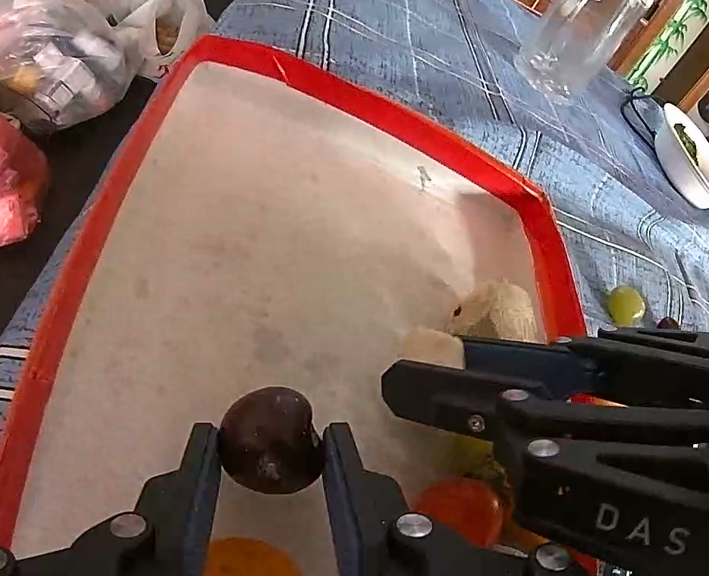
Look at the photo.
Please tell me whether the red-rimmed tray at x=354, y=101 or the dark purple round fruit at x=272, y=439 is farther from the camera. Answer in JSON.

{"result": "red-rimmed tray"}

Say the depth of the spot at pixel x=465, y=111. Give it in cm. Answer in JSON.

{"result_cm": 31.7}

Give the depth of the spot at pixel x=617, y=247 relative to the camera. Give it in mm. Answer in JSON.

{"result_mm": 306}

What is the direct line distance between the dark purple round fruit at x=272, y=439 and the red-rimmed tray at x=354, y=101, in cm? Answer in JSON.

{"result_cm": 16.3}

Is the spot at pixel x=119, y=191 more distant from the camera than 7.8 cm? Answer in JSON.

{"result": true}

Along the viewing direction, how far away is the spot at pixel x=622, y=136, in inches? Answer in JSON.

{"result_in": 18.2}

